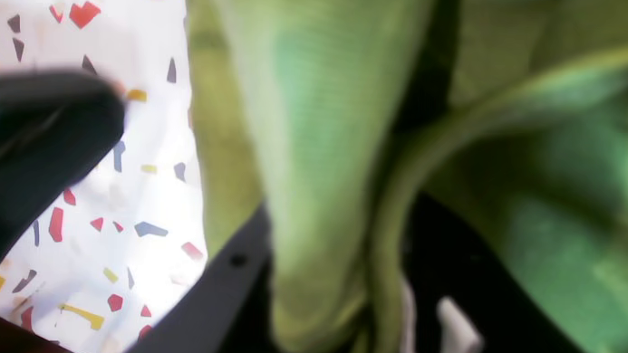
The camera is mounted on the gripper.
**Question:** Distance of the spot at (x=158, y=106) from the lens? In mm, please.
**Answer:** 209mm

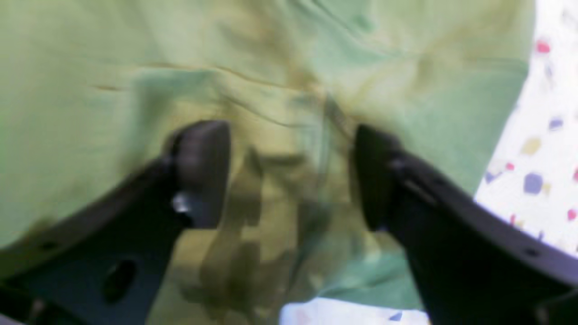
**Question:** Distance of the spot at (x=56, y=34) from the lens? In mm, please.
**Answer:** 187mm

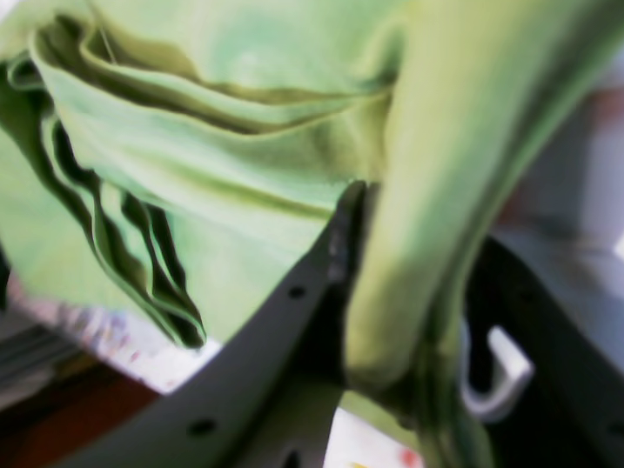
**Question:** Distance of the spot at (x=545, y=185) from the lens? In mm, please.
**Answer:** 93mm

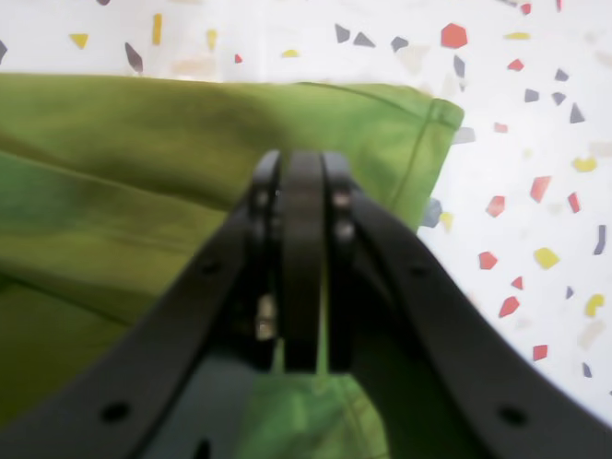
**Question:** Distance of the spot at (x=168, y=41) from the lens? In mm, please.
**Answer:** 216mm

